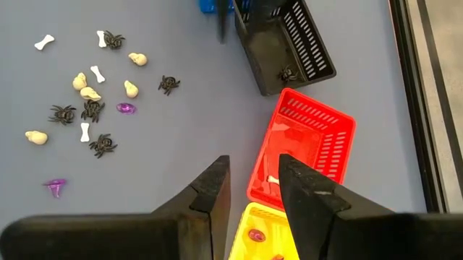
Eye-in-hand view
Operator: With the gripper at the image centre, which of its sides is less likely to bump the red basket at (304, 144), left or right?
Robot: left
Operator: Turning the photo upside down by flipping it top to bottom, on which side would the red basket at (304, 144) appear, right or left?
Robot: right
